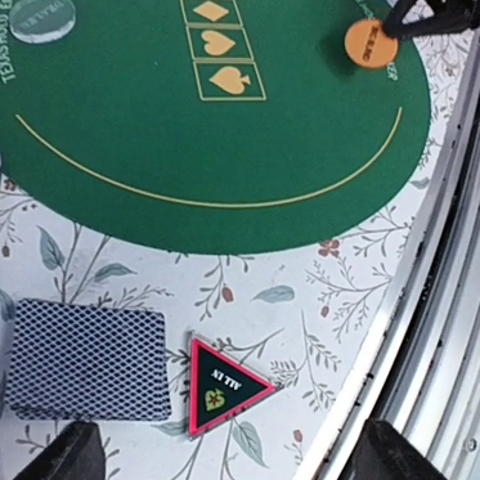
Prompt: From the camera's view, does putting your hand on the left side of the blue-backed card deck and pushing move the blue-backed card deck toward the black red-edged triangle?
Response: yes

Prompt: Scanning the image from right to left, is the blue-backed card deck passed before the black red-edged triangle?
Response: no

